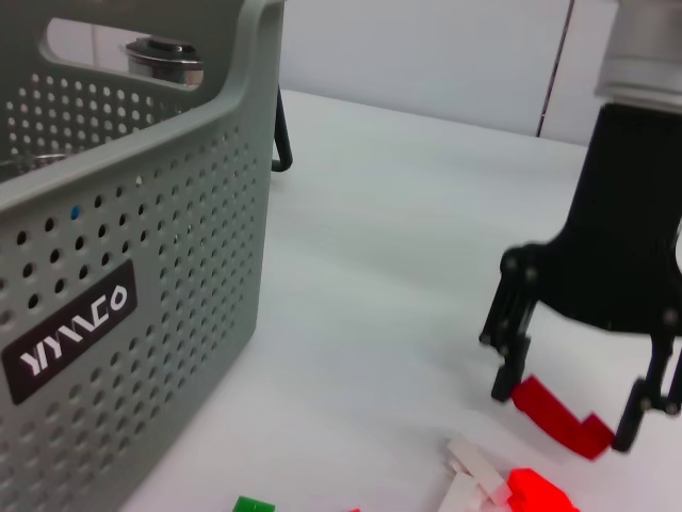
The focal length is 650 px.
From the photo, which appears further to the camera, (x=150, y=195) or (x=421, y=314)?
(x=421, y=314)

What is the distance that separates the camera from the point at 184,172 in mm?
245

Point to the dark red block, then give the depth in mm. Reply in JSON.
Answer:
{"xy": [559, 417], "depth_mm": 319}

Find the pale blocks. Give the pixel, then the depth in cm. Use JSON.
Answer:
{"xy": [473, 475], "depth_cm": 29.3}

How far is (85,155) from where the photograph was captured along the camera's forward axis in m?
0.191

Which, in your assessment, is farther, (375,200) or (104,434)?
(375,200)

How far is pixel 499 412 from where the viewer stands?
0.345 metres

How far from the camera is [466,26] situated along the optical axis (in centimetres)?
79.1

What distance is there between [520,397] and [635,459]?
6.2 cm

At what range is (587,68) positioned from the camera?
2.504 ft

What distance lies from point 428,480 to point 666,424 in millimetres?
143

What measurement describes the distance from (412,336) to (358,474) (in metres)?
0.118

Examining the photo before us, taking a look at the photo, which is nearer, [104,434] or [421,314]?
[104,434]

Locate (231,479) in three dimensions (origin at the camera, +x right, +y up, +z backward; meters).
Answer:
(-0.045, -0.097, -0.289)

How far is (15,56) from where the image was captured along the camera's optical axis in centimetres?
39.7

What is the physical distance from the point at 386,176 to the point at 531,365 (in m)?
0.297

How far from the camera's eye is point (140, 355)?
24.6cm

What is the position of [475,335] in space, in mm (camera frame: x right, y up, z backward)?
(88, -47, -405)

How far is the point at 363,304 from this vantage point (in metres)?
0.425

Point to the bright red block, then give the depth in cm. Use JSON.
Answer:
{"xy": [537, 493], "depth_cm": 28.3}
